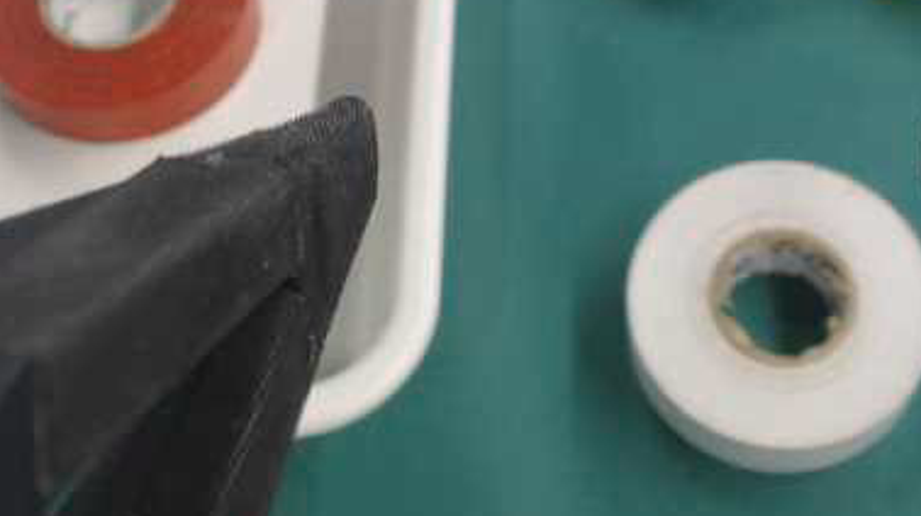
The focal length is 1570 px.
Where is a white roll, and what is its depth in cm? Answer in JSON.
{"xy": [758, 410], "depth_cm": 37.5}
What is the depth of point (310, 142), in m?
0.144
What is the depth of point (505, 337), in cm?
40.4
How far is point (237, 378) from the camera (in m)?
0.138
